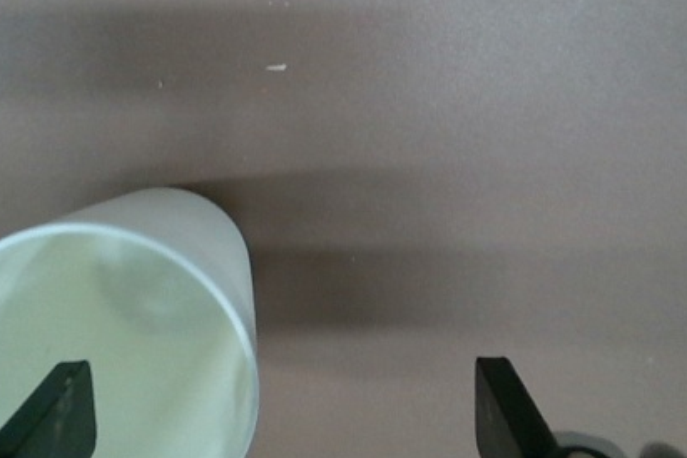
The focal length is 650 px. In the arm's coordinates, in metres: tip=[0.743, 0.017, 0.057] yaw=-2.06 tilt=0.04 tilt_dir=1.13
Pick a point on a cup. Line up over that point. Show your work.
Cup: pixel (131, 284)
Going straight down, the gripper lands at: (300, 288)
Error right in the picture ≈ -0.059 m
Error up in the picture ≈ 0.002 m
Picture right, in the arm's axes = (cos(yaw), sin(yaw)) = (cos(-2.06), sin(-2.06)) = (-0.470, -0.883)
Picture up, in the arm's axes = (-sin(yaw), cos(yaw)) = (0.883, -0.470)
Move = error right × picture right + error up × picture up = -0.059 × (-0.470, -0.883) + 0.002 × (0.883, -0.470) = (0.029, 0.051) m
New position = tip + move = (0.743, 0.017) + (0.029, 0.051) = (0.772, 0.068) m
Distance to move = √(0.029² + 0.051²) = 0.059 m
Lined up already (within 0.02 m)? 0.059 ≥ 0.02, so no
